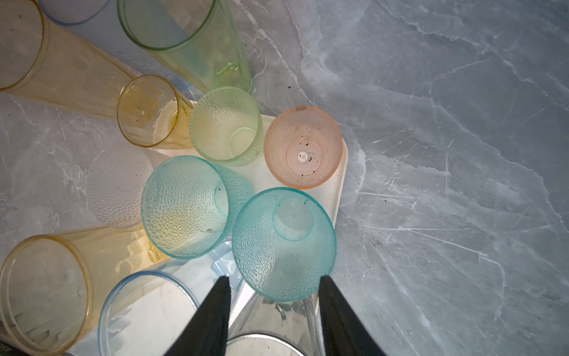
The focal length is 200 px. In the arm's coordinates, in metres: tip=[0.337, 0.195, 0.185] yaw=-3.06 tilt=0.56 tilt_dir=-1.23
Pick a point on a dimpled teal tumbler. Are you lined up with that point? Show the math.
Dimpled teal tumbler: at (283, 241)
Where the gripper would land: (287, 249)
Gap right in the image ≈ -0.004 m
Gap up in the image ≈ 0.005 m
Image right, in the arm's axes = (cos(yaw), sin(yaw)) = (cos(-3.06), sin(-3.06)) = (-0.997, -0.082)
Image up, in the arm's axes = (-sin(yaw), cos(yaw)) = (0.082, -0.997)
Move = gap right × image right + gap up × image up = -0.004 × (-0.997, -0.082) + 0.005 × (0.082, -0.997) = (0.004, -0.005) m
New position = tip + move = (0.337, 0.195) + (0.004, -0.005) = (0.341, 0.190) m
Distance to move = √(0.004² + (-0.005)²) = 0.006 m
Lined up (within 0.02 m)? 0.006 < 0.02, so yes
